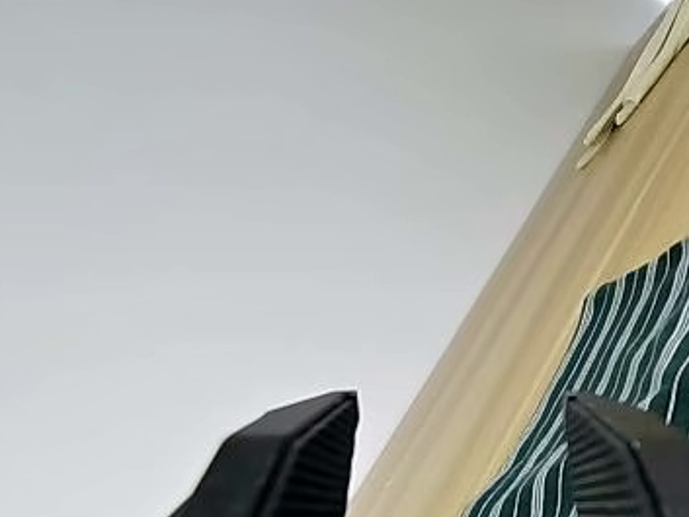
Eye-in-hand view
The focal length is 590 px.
- Depth estimate for the point at (73,32), please.
- about 32.1 inches
- Compare the point at (658,488) with the point at (408,279): which one is closer to the camera?
- the point at (658,488)
- How far is the point at (590,268) beyond the point at (658,361) as seen from the camera?
- about 9.2 inches
- What's the camera depth reading for the point at (24,182)?
- about 29.3 inches
